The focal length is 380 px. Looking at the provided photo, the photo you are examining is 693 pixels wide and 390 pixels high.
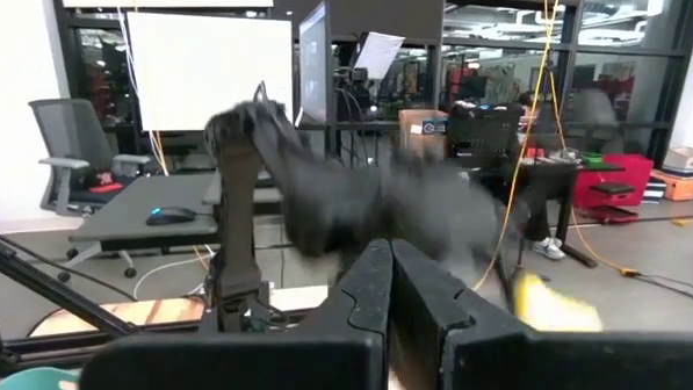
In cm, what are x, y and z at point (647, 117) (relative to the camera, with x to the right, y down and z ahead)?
(377.4, -96.8, 452.8)

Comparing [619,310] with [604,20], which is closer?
[619,310]

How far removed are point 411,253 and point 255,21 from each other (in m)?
3.259

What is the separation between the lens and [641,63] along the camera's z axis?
4.314 meters

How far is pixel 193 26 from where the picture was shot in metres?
2.847

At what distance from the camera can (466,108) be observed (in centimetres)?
219.9

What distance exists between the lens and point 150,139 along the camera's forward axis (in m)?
2.990

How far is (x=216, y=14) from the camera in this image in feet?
10.250

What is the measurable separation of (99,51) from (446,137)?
9.673 ft

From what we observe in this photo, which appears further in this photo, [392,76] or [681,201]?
[681,201]

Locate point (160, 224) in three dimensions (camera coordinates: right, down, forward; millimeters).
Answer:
(-504, 80, 1033)

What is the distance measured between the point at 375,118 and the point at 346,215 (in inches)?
138.30

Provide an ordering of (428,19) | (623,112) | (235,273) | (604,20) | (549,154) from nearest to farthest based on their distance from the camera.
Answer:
(235,273)
(549,154)
(428,19)
(604,20)
(623,112)

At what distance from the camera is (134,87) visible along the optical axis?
292.1 cm

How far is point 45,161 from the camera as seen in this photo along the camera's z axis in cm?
224.0

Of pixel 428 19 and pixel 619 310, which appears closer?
pixel 619 310

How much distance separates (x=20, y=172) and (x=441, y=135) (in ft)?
10.198

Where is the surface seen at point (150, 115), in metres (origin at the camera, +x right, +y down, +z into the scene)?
(-1.494, -0.608, 2.886)

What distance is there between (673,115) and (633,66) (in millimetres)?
801

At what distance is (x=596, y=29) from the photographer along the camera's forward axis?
161.37 inches

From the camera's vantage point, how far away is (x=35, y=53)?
286.9cm

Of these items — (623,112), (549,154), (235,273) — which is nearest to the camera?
(235,273)

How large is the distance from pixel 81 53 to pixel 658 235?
5.353 metres
